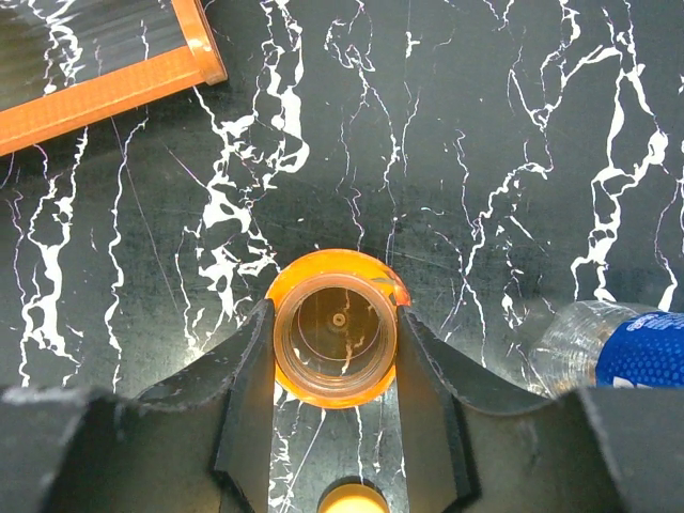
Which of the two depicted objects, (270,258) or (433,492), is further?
(270,258)

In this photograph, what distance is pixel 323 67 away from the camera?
0.815ft

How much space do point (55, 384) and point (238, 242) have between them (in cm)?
13.0

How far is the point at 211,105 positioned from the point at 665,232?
0.28m

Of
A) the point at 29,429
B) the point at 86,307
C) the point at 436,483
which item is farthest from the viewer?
the point at 86,307

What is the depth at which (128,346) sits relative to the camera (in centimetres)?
23.5

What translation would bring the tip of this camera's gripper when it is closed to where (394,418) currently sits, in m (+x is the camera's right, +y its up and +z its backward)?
(0.029, -0.069, -0.085)

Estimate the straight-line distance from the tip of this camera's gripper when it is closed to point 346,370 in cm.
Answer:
2.2

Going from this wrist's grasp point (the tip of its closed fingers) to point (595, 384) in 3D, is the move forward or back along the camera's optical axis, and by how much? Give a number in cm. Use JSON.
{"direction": "forward", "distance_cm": 2.3}

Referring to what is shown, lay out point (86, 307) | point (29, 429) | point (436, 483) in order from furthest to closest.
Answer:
point (86, 307) → point (436, 483) → point (29, 429)

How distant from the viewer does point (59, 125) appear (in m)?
0.22

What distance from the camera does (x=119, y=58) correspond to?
0.25 meters

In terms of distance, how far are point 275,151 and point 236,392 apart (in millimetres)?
189

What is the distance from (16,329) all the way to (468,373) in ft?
0.85

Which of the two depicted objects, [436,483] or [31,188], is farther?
[31,188]

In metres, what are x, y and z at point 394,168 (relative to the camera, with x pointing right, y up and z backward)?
(0.028, 0.054, -0.245)

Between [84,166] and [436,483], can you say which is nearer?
[436,483]

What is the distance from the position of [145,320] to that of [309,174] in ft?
0.41

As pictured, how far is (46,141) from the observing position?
24.3 centimetres

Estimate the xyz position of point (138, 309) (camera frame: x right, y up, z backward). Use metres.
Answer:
(-0.118, -0.027, -0.236)

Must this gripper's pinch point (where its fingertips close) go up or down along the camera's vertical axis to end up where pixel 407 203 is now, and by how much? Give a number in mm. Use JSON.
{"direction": "up", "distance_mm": 53}

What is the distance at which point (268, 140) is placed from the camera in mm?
245

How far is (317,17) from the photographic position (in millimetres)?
251

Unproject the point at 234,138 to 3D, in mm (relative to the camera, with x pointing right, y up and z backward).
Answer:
(-65, 72, -245)

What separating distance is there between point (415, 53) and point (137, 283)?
0.695 feet

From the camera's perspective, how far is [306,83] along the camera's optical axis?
24.8cm

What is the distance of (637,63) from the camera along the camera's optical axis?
252 mm
